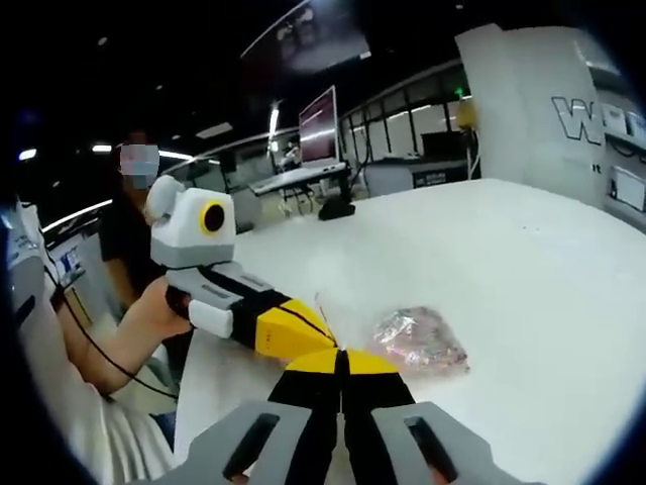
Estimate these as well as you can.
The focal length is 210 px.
Question: Assess if the spot at pixel [306, 259] is at a larger distance from the camera than the spot at pixel [276, 133]. Return a boolean.
Answer: false

Question: Depth reading at the spot at pixel [385, 151], in m? Reply in plain English.
Answer: 4.38 metres or so.

Question: Tell me the distance from the viewpoint to the spot at pixel [453, 347]. In m, please. Reply in plain English.
Answer: Depth: 0.14 metres.

Question: So how far away from us is the spot at pixel [218, 135] in this picture, in m? Reply in plain English.
Answer: Somewhere near 3.61 metres.

Question: Work out how far the spot at pixel [223, 140] is from the camera's viewpoint. In m, please. Reply in plain English.
Answer: Roughly 3.72 metres from the viewpoint.

